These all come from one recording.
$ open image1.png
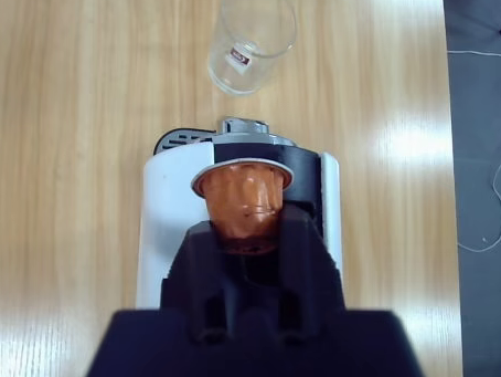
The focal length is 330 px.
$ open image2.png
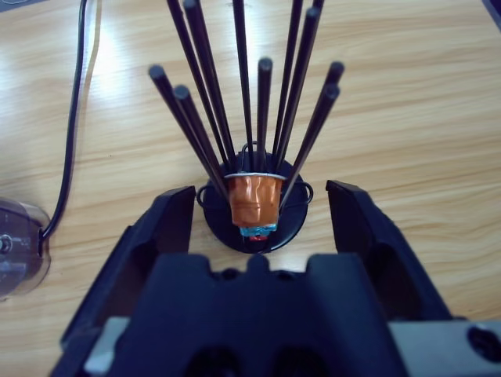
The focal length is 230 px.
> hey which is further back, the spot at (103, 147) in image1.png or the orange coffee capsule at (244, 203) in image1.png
The spot at (103, 147) in image1.png.
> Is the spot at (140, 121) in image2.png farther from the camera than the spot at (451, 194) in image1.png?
No.
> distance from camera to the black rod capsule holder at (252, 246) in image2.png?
0.231 m.
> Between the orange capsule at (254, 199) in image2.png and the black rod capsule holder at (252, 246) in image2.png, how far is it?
0.122 m.
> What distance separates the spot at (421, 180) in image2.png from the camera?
0.261 m.
